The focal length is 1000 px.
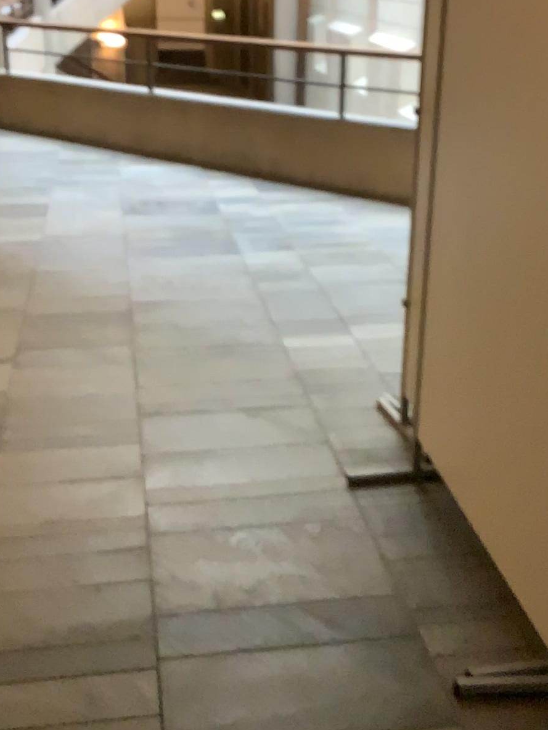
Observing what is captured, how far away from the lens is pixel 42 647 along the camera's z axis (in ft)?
7.48

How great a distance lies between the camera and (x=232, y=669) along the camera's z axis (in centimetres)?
222

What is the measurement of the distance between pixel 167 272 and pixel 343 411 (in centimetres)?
169

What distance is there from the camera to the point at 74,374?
3.68m

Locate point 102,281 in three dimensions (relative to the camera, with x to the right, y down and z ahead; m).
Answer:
(-0.81, -0.39, 4.66)

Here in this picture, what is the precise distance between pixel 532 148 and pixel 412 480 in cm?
127

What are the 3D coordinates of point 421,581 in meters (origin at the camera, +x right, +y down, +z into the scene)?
(0.37, 0.54, 2.53)

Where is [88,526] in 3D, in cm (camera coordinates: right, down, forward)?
(-51, 44, 274)

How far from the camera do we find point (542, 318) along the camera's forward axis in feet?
6.53

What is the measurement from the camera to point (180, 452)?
3137 mm

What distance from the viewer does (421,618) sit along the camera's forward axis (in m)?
2.39

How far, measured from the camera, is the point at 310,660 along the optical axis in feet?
7.40

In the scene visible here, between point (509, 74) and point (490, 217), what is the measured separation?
322 millimetres

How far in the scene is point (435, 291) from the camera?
106 inches

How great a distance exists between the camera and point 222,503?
9.39 ft
